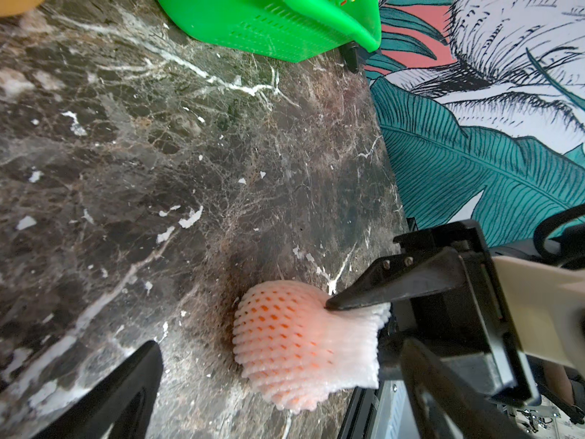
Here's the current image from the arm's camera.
How far does the green basket located at [290, 31] sit from the gripper fingertips?
A: 0.218 meters B: 0.353 meters
Answer: A
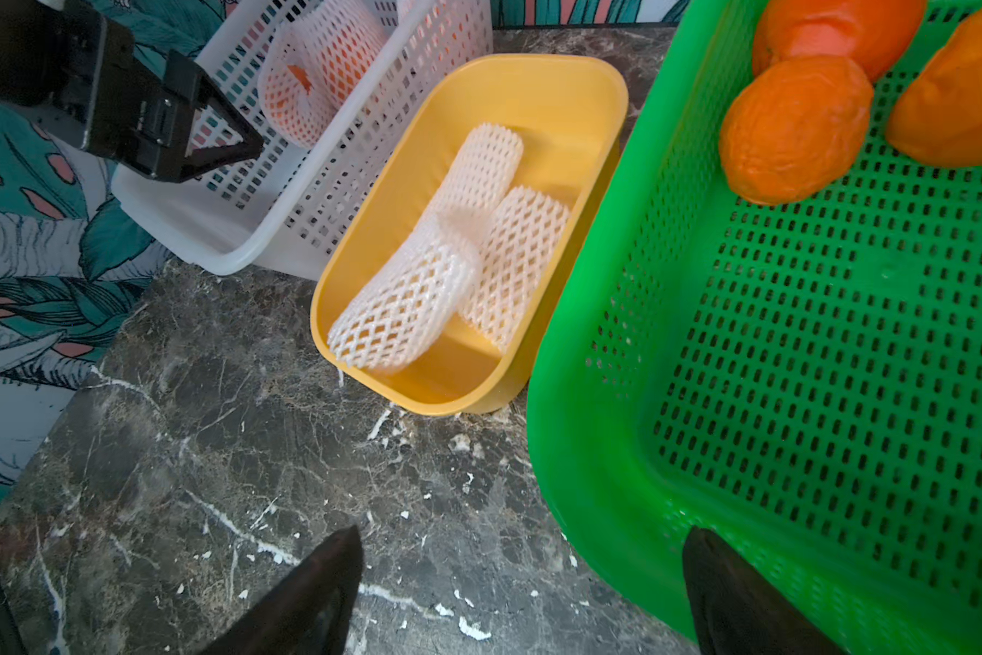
How far does the round orange located at [867, 30] sit from the gripper fingertips?
A: 0.290 meters B: 0.145 meters
Answer: A
